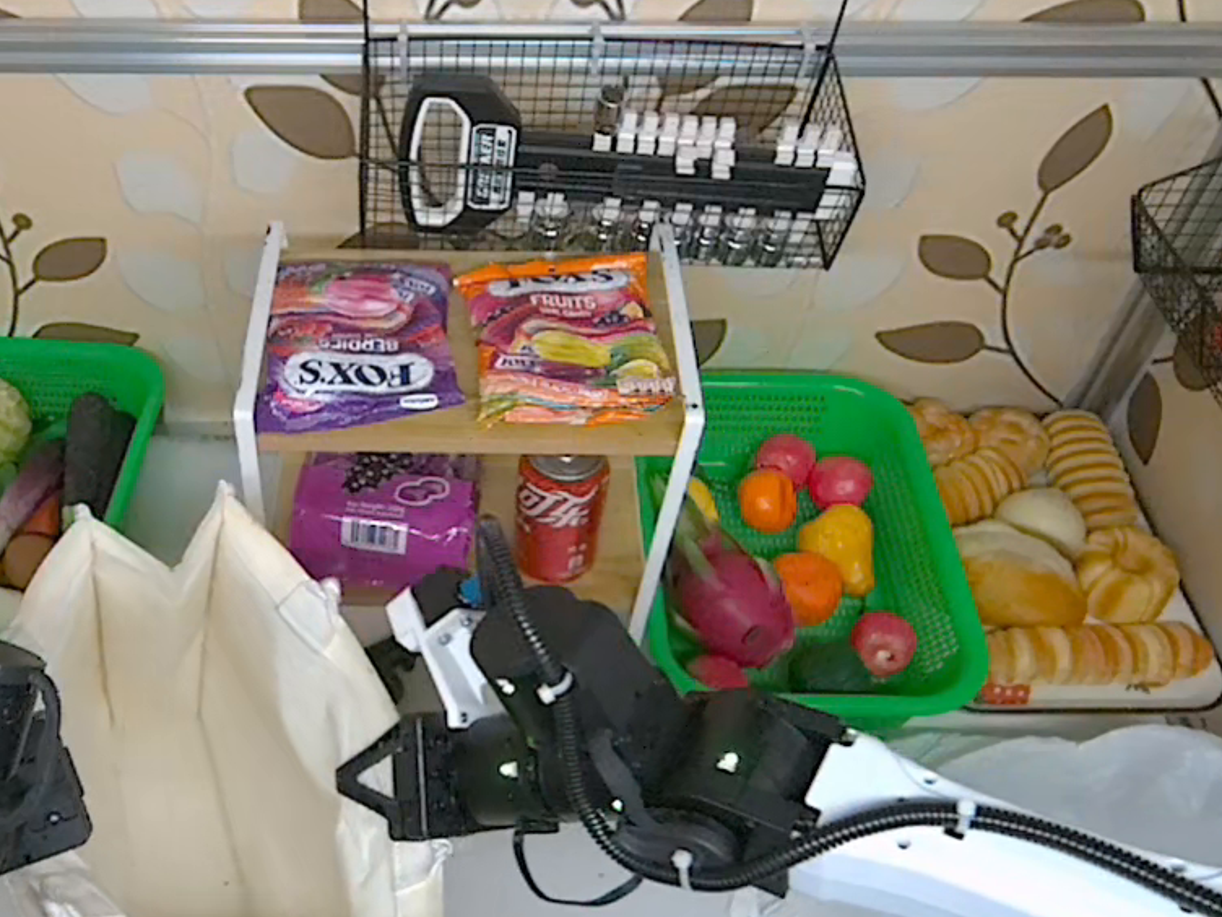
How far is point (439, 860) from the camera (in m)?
0.65
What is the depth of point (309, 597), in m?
0.71
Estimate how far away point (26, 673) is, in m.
0.47
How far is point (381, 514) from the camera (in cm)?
85.6
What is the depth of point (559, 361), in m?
0.77
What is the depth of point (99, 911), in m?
0.61
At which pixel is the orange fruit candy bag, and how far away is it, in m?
(548, 350), 0.770 m
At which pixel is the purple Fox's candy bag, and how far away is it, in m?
(335, 353), 0.781 m
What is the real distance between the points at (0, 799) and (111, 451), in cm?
63.5
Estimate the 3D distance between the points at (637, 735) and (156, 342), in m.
0.78
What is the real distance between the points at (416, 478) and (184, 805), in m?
0.30
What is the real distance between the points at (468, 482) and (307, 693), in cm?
23.1
